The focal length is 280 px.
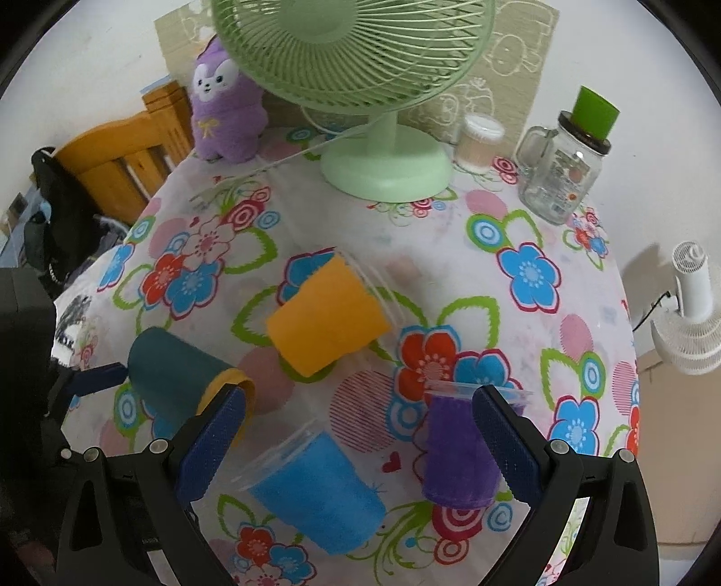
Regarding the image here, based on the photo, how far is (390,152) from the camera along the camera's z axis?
30.5cm

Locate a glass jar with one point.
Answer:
(563, 176)

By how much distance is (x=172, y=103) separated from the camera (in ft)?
0.965

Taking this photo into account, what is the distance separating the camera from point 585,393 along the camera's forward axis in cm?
19.8

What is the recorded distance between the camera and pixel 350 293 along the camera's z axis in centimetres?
17.3

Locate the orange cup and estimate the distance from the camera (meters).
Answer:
(329,325), 0.177 meters

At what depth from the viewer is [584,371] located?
208mm

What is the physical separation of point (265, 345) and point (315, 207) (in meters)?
0.166

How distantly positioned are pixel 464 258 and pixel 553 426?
18.8 cm

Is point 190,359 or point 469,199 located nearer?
point 190,359

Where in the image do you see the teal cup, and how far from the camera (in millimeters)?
(180,378), 158 millimeters

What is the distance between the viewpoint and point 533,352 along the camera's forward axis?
0.220 metres

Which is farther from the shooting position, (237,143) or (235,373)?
(237,143)

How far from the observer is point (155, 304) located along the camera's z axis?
0.247 metres

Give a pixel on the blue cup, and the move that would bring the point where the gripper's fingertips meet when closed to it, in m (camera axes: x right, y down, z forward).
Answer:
(315,487), offset (-0.024, 0.061, -0.003)

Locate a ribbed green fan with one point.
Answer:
(351, 49)

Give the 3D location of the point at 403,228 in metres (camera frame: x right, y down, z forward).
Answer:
(0.048, -0.083, 0.282)

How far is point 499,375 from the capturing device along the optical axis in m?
0.213

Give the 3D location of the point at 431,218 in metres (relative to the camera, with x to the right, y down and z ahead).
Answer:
(0.080, -0.099, 0.290)

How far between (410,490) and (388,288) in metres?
0.174

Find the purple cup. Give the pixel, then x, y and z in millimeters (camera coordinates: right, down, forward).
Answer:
(454, 446), at (56, 81, 140)

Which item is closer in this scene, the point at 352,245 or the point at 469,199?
the point at 352,245

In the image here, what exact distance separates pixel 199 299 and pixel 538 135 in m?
0.439
